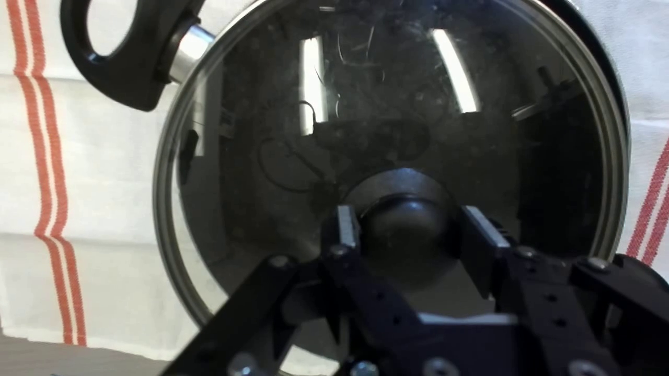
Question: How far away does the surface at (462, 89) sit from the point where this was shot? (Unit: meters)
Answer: 0.196m

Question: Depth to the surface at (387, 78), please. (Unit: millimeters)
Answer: 196mm

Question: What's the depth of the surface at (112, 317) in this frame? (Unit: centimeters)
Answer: 41.7cm

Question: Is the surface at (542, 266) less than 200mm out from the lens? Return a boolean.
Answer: true

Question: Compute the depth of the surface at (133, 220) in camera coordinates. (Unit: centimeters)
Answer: 37.8cm

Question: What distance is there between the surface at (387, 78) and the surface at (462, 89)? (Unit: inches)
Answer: 1.5in

